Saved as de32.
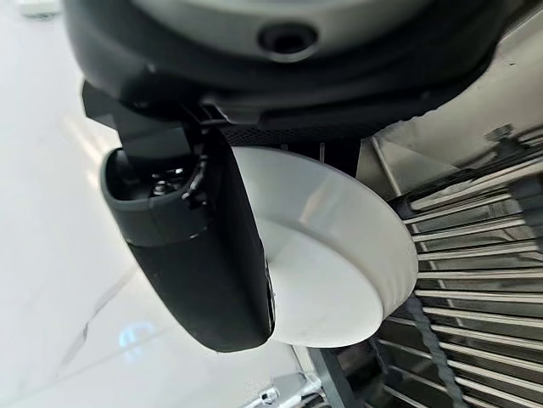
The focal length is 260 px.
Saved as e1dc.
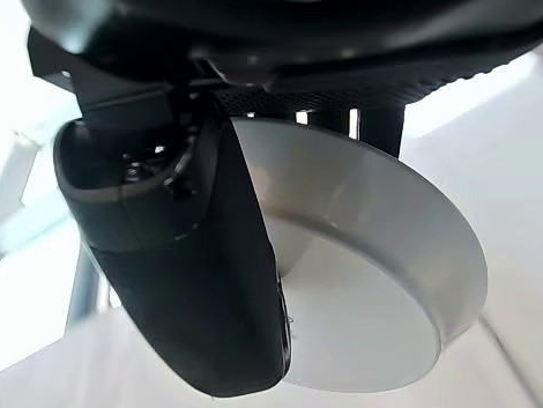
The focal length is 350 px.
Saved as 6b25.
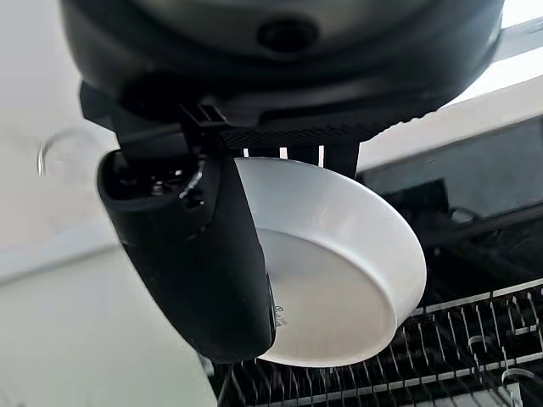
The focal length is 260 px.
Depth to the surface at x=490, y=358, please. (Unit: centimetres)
32.4 centimetres
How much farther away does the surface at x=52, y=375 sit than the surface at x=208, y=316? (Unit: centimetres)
32.8 centimetres
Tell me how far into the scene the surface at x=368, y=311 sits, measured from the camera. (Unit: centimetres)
12.6 centimetres
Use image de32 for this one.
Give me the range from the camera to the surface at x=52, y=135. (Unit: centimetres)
41.6 centimetres
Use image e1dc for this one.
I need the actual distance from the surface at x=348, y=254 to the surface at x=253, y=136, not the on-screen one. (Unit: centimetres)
5.3 centimetres
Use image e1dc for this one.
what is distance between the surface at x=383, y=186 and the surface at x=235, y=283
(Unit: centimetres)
7.5 centimetres
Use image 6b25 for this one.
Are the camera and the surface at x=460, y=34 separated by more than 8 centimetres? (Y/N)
N
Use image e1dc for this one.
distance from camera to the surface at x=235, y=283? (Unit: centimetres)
6.7 centimetres
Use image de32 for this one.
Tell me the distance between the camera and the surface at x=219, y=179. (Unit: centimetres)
6.1 centimetres
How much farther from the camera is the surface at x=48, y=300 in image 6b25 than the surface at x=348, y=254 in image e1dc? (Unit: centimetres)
26.1 centimetres
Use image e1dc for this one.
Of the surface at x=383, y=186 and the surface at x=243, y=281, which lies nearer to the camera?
the surface at x=243, y=281
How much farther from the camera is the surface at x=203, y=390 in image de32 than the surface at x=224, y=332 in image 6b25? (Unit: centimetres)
31.9 centimetres
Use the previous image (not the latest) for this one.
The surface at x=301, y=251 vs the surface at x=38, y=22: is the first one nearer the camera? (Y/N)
N
